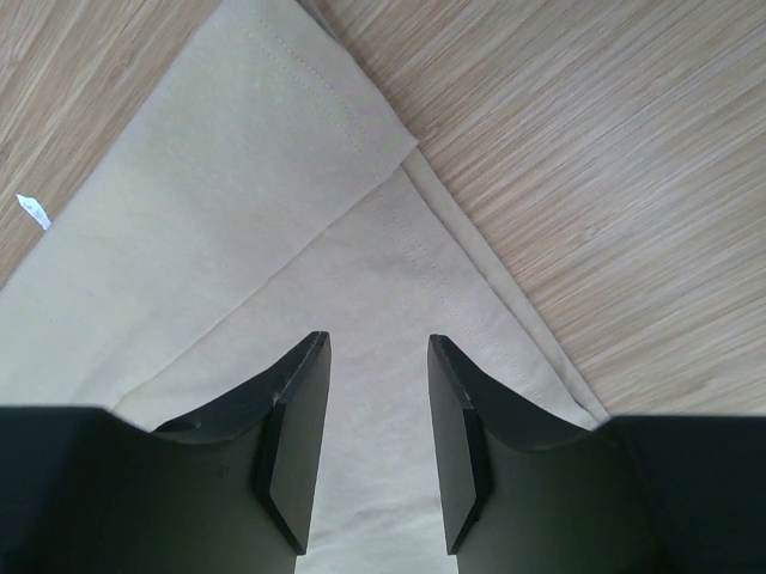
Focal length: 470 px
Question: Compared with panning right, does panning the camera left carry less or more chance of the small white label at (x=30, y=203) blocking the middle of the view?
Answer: More.

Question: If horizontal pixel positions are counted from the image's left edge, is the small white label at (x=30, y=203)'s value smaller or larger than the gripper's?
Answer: Smaller.

